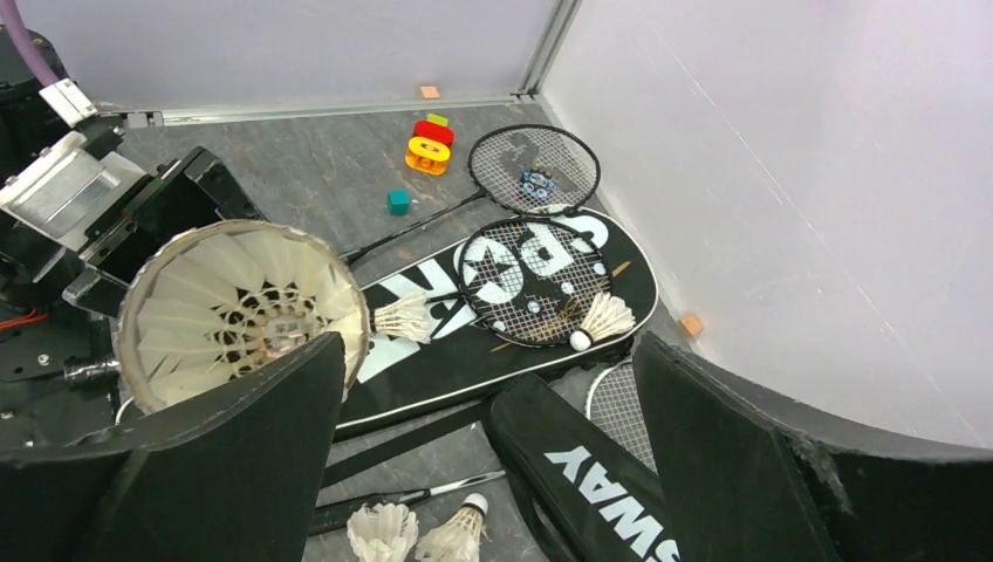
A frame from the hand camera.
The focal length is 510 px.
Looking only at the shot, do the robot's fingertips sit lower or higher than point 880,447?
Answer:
Higher
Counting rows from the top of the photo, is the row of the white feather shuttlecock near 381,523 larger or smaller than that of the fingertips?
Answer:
Larger
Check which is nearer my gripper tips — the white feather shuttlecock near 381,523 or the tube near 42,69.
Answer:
The tube
